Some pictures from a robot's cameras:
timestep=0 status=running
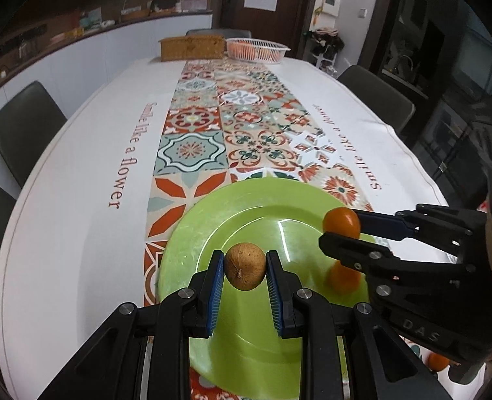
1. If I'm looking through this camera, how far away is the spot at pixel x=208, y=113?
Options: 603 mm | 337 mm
337 mm
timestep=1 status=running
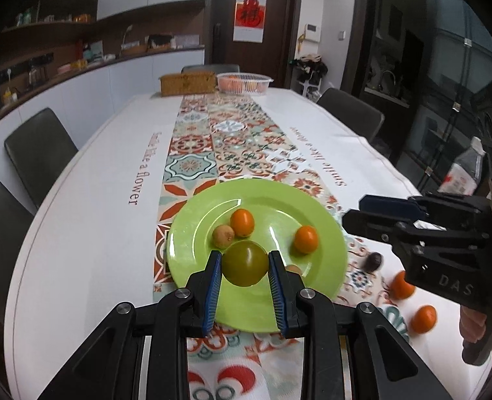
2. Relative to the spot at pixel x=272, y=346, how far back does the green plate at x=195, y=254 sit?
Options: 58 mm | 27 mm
58 mm
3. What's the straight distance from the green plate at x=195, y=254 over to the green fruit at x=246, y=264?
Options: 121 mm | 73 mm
121 mm
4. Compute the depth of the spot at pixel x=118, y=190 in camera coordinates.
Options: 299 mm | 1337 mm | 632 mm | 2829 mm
299 mm
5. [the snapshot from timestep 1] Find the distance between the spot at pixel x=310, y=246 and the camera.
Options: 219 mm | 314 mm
219 mm
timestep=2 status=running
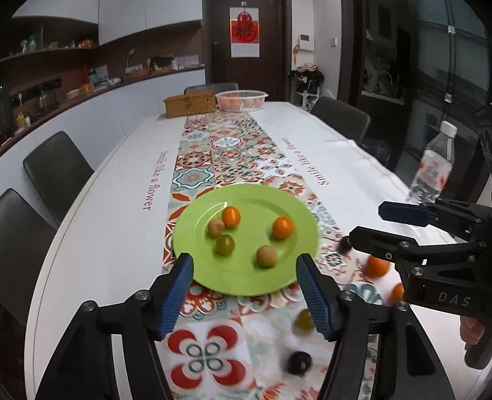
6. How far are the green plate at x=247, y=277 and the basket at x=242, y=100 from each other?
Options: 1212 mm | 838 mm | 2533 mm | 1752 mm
838 mm
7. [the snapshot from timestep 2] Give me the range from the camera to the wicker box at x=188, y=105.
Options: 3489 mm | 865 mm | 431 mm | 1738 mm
865 mm
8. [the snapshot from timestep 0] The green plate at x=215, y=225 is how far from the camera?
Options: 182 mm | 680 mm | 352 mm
182 mm
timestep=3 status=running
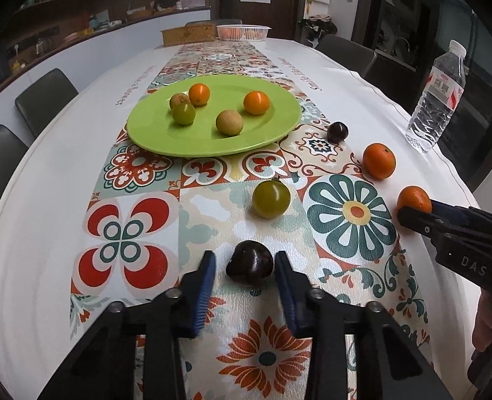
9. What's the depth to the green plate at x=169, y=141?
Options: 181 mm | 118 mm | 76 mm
181 mm
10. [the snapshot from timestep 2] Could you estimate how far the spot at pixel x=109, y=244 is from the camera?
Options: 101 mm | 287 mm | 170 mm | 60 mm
287 mm
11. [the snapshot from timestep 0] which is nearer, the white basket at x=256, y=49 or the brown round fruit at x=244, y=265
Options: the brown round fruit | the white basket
the brown round fruit
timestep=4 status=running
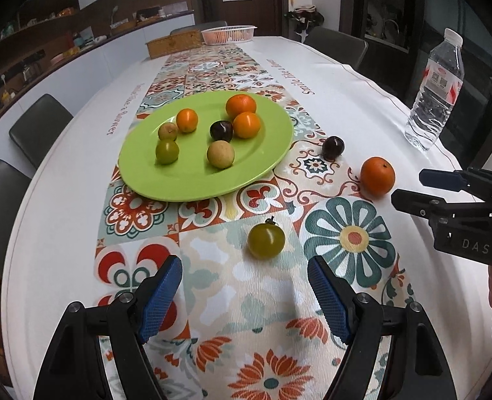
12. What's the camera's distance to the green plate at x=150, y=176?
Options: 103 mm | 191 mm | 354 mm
191 mm
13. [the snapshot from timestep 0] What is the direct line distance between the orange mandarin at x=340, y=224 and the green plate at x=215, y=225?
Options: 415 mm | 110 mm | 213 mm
110 mm
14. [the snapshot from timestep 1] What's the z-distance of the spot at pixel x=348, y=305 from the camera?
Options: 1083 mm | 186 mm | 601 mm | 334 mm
186 mm
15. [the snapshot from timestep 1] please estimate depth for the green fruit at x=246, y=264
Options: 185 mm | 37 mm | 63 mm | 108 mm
108 mm
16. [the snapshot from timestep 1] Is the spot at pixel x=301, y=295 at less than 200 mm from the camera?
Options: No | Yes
Yes
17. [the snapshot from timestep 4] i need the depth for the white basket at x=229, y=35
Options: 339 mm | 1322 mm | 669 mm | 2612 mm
669 mm
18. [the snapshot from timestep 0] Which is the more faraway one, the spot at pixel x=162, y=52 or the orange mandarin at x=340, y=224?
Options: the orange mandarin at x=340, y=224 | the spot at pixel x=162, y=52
the spot at pixel x=162, y=52
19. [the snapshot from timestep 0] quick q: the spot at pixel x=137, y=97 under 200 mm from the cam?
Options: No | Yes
No
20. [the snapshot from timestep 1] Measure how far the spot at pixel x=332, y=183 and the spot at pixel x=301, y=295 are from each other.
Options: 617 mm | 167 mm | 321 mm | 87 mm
321 mm
